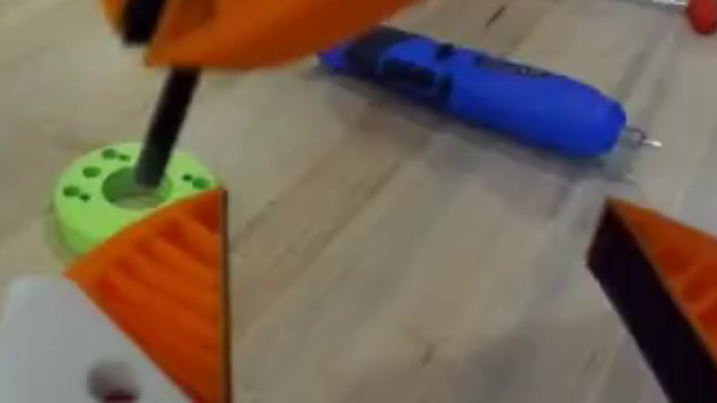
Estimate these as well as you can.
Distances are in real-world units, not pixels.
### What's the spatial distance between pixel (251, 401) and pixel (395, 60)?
The distance of pixel (251, 401) from pixel (395, 60) is about 0.278 meters.

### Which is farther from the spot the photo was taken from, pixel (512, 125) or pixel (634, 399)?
Given pixel (512, 125) and pixel (634, 399), the farther one from the lens is pixel (512, 125).

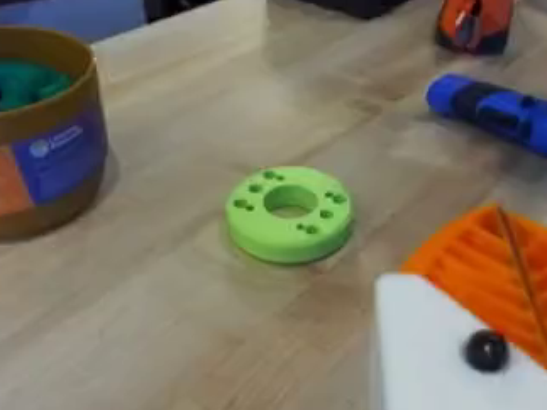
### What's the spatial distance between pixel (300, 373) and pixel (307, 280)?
The distance of pixel (300, 373) from pixel (307, 280) is about 0.072 meters.

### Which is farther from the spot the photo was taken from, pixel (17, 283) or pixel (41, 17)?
Given pixel (17, 283) and pixel (41, 17), the farther one from the lens is pixel (41, 17).

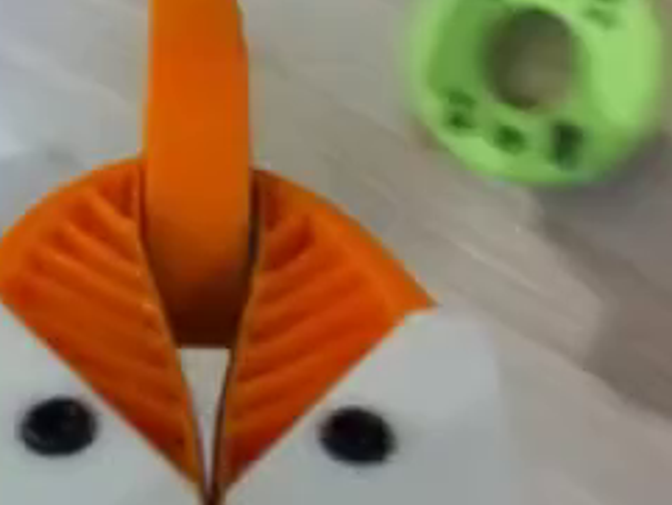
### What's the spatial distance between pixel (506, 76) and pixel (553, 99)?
The distance of pixel (506, 76) from pixel (553, 99) is about 0.020 meters.

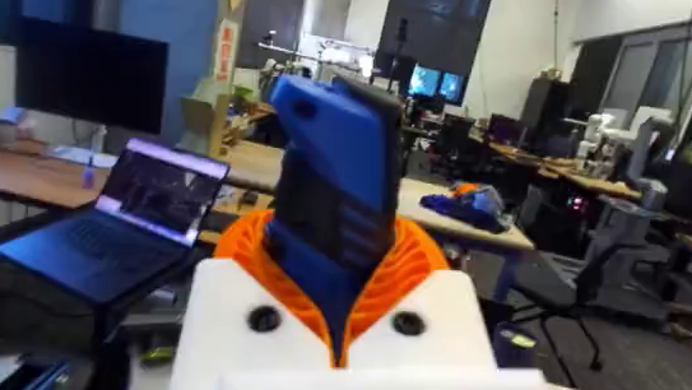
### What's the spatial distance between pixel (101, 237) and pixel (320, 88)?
The distance of pixel (101, 237) from pixel (320, 88) is about 0.985 meters.

